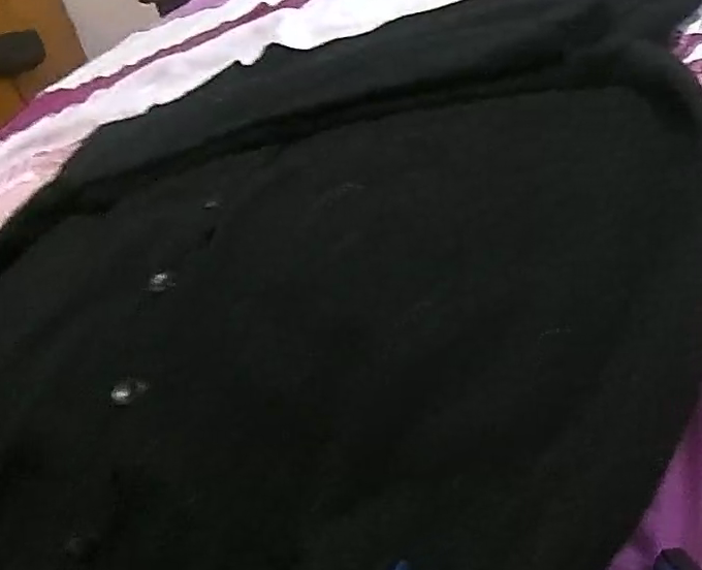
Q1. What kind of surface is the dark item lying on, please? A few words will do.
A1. Striped white and purple fabric, possibly bedding

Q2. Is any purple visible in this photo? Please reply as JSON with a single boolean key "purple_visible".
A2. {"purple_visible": true}

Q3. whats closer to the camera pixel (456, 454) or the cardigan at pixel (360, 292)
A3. pixel (456, 454)

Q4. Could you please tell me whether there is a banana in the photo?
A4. No, there isn't.

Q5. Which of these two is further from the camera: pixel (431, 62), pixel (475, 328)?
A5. pixel (431, 62)

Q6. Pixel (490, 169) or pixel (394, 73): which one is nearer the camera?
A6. pixel (490, 169)

